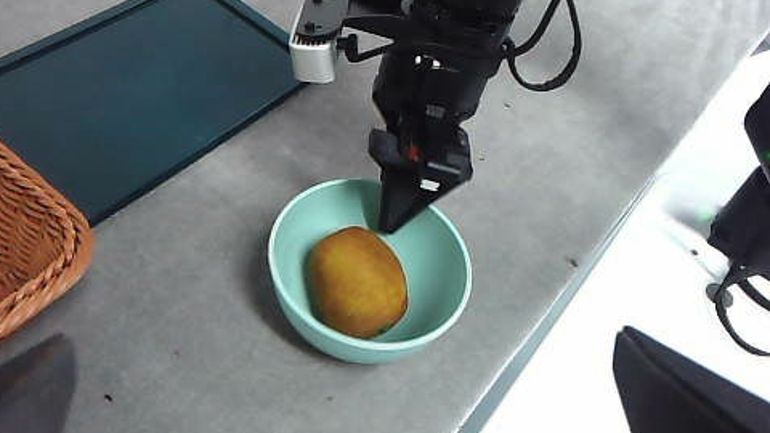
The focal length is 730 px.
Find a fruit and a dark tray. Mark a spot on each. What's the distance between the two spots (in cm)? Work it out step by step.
Fruit: pixel (358, 279), depth ≈ 42.5 cm
Dark tray: pixel (116, 101), depth ≈ 54.0 cm
Offset across the image ≈ 21.2 cm
Depth offset = 54.0 − 42.5 = 11.5 cm
Total distance = √(offset across the image² + depth offset²) = √(21.2² + 11.5²) = 24.1 cm
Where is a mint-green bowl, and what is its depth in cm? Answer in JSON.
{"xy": [429, 247], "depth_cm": 45.9}
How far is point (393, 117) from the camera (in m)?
0.445
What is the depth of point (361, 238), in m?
0.450
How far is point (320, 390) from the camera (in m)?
0.424
